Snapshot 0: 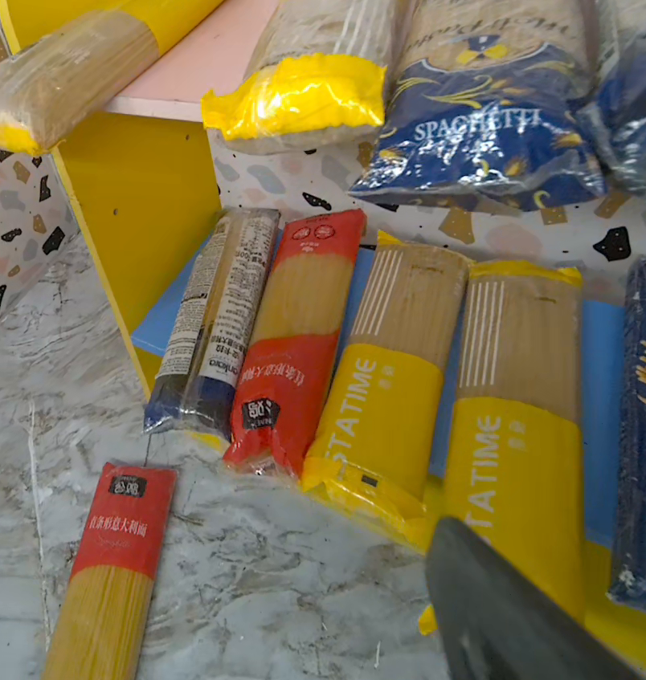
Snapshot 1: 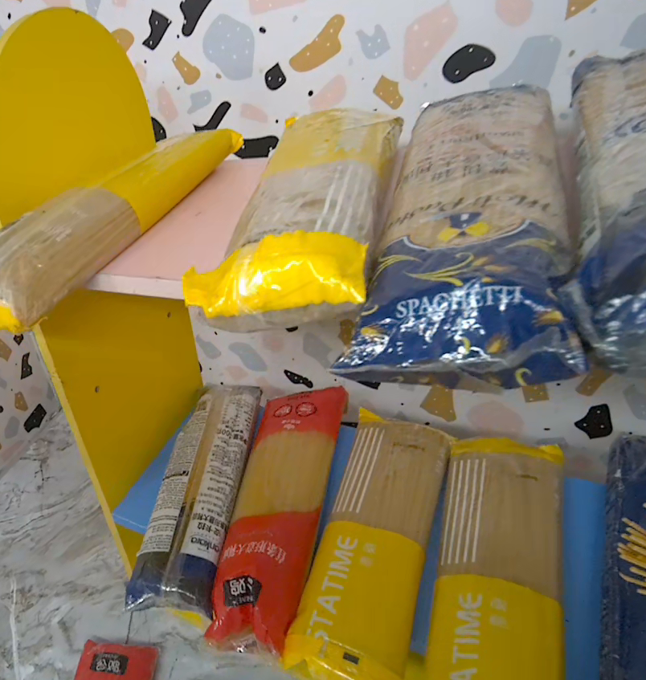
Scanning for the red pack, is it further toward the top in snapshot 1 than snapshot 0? No.
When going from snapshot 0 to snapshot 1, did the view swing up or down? Up.
